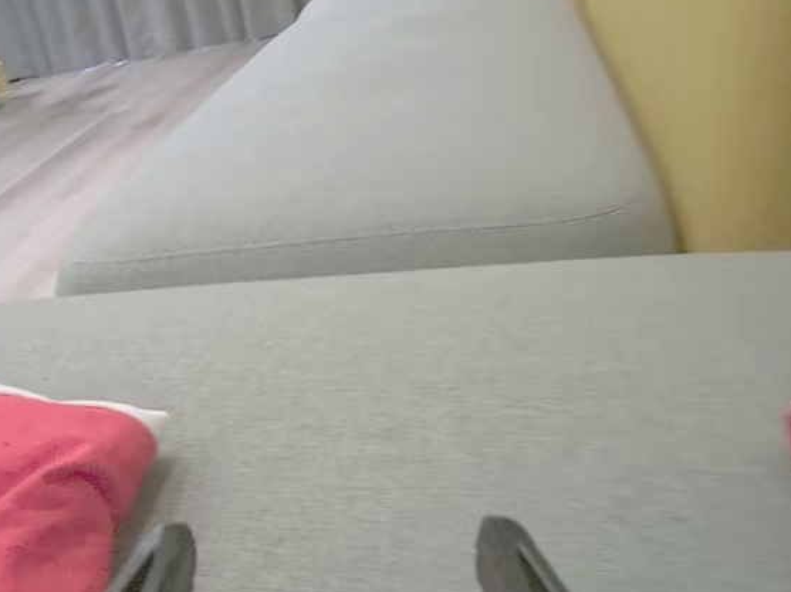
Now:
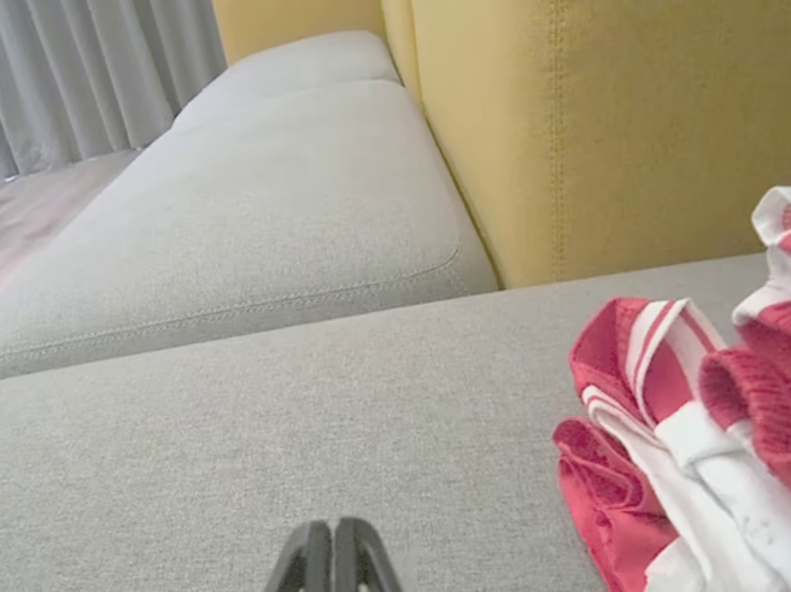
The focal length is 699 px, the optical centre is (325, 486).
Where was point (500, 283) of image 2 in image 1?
[682, 238]
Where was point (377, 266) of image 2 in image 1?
[540, 202]
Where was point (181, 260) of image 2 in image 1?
[311, 173]
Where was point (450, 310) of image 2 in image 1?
[651, 273]
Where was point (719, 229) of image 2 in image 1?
out of view
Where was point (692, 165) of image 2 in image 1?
out of view
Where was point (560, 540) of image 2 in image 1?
out of view
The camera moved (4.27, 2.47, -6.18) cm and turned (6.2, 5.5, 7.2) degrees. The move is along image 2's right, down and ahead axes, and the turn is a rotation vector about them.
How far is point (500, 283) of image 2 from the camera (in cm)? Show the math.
In image 1: (682, 238)
Lens distortion: small
With the camera's turn undone = (682, 238) rotated by (-6.2, -5.5, -7.2) degrees = (565, 293)
Parallax in x = 565 - 500 = 65 px
Pixels from centre = 565 - 325 = 240 px
Depth = (focal length * move right - pixels from centre * move ahead) / parallax = (699 * 4.27 - 240 * (-6.18)) / 65 = (2984.73 - (-1483.2)) / 65 = 4467.93 / 65 = 68.7 cm
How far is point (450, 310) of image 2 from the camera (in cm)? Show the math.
In image 1: (651, 273)
Lens distortion: small
With the camera's turn undone = (651, 273) rotated by (-6.2, -5.5, -7.2) degrees = (542, 327)
Parallax in x = 542 - 450 = 92 px
Pixels from centre = 542 - 325 = 217 px
Depth = (focal length * move right - pixels from centre * move ahead) / parallax = (699 * 4.27 - 217 * (-6.18)) / 92 = (2984.73 - (-1341.06)) / 92 = 4325.79 / 92 = 47.0 cm
